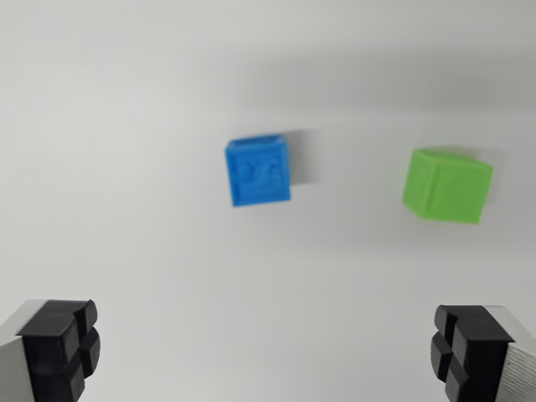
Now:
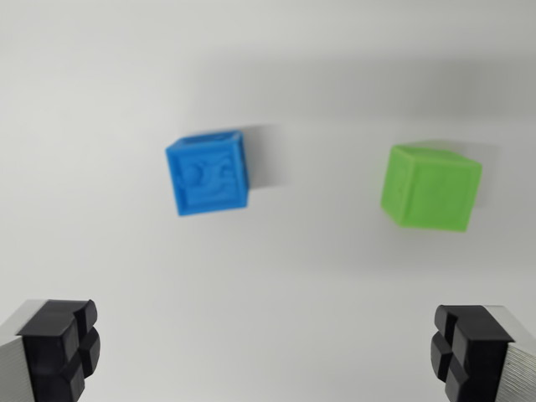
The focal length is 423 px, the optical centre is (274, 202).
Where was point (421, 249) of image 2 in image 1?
[437, 240]
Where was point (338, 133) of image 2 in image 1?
[368, 137]
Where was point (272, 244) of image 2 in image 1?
[307, 234]
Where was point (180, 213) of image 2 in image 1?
[234, 205]
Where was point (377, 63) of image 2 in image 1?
[403, 77]
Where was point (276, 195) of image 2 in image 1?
[312, 191]
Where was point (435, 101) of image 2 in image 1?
[452, 111]
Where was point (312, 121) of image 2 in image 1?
[346, 126]
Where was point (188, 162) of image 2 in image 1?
[242, 160]
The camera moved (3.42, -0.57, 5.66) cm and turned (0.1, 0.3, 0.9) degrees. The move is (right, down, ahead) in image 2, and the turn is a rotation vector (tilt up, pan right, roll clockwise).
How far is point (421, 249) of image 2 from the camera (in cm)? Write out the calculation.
Match in image 1: (437, 240)
Lens distortion: small
With the camera's turn undone = (437, 240) rotated by (-0.1, -0.3, -0.9) degrees = (435, 238)
Disparity in x = 435 - 421 = 14 px
Pixels from centre = 435 - 274 = 161 px
Depth = (focal length × move right - pixels from centre × move ahead) / disparity = (423 × 3.42 - 161 × 5.66) / 14 = (1446.66 - 911.26) / 14 = 535.4 / 14 = 38.2 cm
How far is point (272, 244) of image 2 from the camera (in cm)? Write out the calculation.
Match in image 1: (307, 234)
Lens distortion: small
With the camera's turn undone = (307, 234) rotated by (-0.1, -0.3, -0.9) degrees = (305, 234)
Disparity in x = 305 - 272 = 33 px
Pixels from centre = 305 - 274 = 31 px
Depth = (focal length × move right - pixels from centre × move ahead) / disparity = (423 × 3.42 - 31 × 5.66) / 33 = (1446.66 - 175.46) / 33 = 1271.2 / 33 = 38.5 cm
